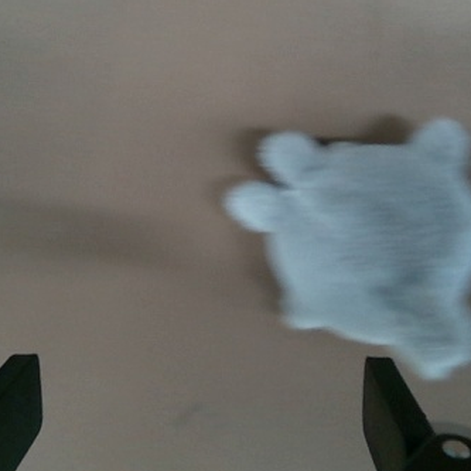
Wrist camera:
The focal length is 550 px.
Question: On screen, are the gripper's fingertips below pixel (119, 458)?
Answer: no

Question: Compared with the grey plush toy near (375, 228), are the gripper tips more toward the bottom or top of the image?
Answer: bottom

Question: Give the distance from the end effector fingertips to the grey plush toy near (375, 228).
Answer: 0.136 m

